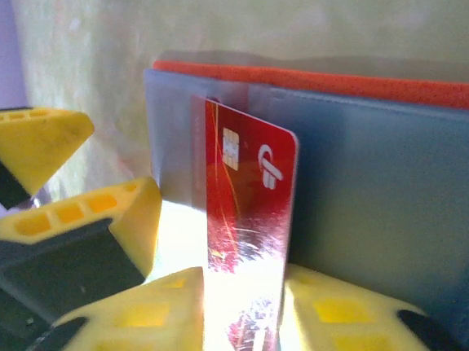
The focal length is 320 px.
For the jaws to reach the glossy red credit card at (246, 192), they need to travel 0.1 cm to the right, 2.5 cm up and 0.8 cm forward.
